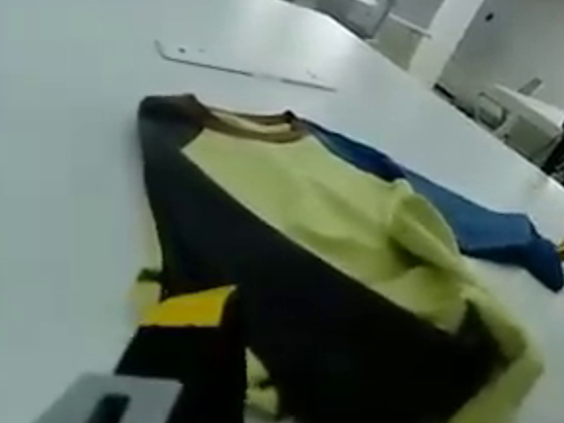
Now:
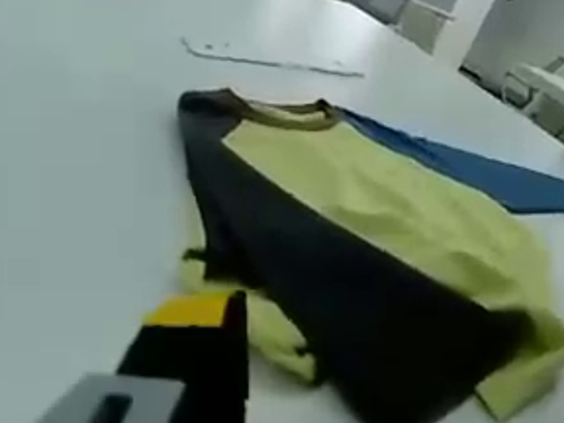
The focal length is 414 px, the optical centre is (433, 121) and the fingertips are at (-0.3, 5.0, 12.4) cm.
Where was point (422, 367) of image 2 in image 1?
[390, 401]
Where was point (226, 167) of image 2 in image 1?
[185, 179]
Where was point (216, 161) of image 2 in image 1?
[175, 172]
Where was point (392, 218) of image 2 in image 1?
[355, 239]
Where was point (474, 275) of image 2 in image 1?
[438, 301]
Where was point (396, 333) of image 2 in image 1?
[361, 365]
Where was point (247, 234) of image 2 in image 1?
[206, 254]
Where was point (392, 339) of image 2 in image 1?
[358, 371]
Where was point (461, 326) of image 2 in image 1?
[429, 355]
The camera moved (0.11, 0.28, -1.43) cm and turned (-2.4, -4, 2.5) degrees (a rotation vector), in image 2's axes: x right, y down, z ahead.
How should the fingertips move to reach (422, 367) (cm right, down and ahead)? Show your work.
Match in image 1: (390, 401)
Lens distortion: too large to triangulate
Estimated depth ≈ 19.7 cm
Right of the camera ≈ -0.6 cm
Down from the camera ≈ 13.5 cm
From the fingertips = (right, down, depth) - fingertips = (-0.6, 13.5, 19.7) - (-0.3, 5.0, 12.4) = (-0.3, 8.5, 7.3) cm
Is that point where the fingertips would close? no
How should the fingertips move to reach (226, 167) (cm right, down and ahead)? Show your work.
Match in image 1: (185, 179)
Lens distortion: too large to triangulate
Estimated depth ≈ 26.6 cm
Right of the camera ≈ -14.7 cm
Down from the camera ≈ 3.3 cm
From the fingertips = (right, down, depth) - fingertips = (-14.7, 3.3, 26.6) - (-0.3, 5.0, 12.4) = (-14.4, -1.7, 14.2) cm
Is that point where the fingertips would close? no
